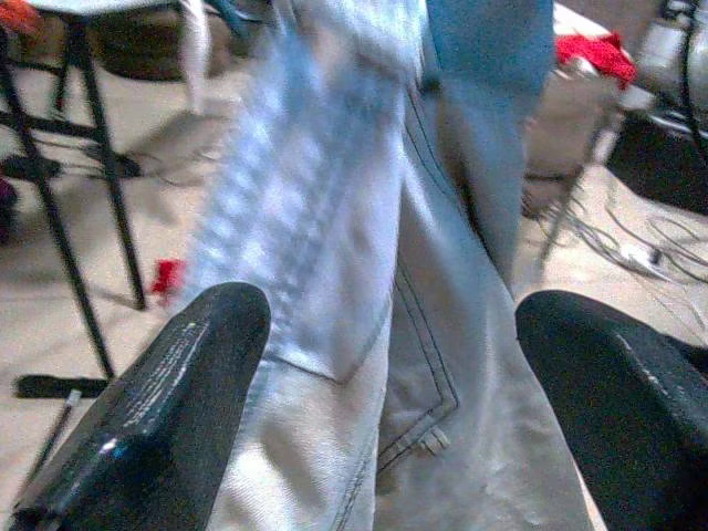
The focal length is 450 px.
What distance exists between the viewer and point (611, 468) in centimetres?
7.3

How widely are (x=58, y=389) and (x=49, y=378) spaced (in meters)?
0.033

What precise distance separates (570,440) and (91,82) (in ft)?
3.234

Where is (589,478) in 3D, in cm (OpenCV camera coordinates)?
(4.1, 3.8, 8.0)

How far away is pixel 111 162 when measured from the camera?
0.867m

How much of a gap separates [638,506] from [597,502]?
0.036ft

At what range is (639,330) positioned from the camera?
0.075m

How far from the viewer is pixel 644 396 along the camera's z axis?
6.4 centimetres

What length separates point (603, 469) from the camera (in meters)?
0.075

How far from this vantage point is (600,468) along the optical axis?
76mm

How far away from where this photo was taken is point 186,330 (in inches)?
2.82

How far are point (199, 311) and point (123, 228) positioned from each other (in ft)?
3.074

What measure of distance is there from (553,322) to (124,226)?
958 millimetres

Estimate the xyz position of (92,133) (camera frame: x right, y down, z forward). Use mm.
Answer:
(-508, -253, 854)

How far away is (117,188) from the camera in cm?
88.3

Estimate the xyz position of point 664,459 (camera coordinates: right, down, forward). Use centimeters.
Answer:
(4.2, 2.7, 6.1)

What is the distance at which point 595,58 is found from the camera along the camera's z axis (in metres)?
0.921
